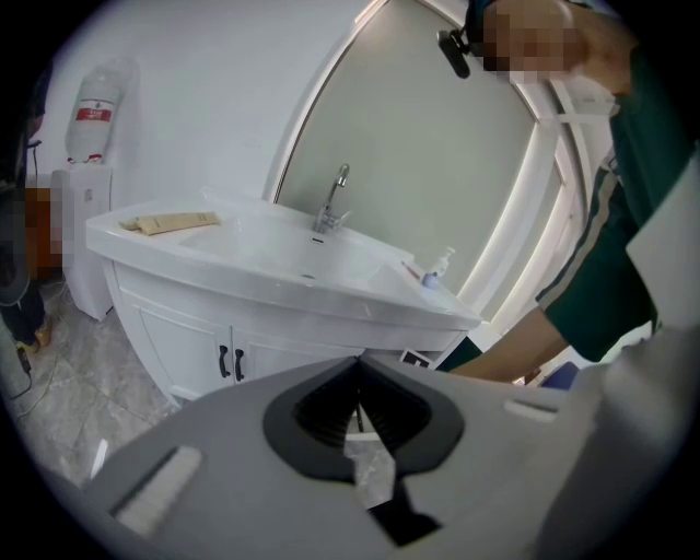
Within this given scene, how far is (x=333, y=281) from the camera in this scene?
1.982ft

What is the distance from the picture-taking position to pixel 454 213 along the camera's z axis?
92.5cm

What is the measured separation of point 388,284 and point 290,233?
0.403m

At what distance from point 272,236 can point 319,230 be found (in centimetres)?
17.6

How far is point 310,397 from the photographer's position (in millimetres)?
61

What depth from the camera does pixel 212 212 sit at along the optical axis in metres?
0.341

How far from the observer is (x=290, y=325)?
284 mm

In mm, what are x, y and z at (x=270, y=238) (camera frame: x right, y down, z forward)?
(-283, -141, 534)

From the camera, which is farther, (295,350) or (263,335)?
(295,350)

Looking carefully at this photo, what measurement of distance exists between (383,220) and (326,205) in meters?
0.383

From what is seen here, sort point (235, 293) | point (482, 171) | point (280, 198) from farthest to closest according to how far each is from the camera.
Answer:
point (482, 171) → point (280, 198) → point (235, 293)

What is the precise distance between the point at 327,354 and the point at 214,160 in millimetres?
788

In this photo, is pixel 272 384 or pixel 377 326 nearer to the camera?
pixel 272 384

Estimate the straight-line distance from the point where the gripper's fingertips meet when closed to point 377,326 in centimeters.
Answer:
23.4

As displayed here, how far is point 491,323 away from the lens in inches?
69.29

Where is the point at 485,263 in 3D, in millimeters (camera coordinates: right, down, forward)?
(1111, -135, 1157)

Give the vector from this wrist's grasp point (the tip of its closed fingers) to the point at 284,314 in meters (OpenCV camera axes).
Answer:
(-0.122, 0.007, 0.158)

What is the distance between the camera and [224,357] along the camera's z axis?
0.936 ft

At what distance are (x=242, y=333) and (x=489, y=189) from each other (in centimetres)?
153.4

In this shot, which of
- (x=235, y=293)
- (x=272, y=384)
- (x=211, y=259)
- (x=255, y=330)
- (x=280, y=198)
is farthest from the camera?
(x=280, y=198)

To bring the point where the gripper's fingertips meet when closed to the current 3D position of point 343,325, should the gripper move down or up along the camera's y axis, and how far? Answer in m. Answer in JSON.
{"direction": "down", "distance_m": 0.036}

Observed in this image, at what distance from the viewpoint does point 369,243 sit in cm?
74.4

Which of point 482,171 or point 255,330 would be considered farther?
point 482,171

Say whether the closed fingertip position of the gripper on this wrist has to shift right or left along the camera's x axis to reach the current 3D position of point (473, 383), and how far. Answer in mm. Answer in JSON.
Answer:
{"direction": "right", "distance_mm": 50}

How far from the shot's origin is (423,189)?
0.815 m

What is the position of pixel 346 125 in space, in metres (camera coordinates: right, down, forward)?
(-0.026, -0.712, 0.598)

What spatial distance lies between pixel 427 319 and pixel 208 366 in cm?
53.2
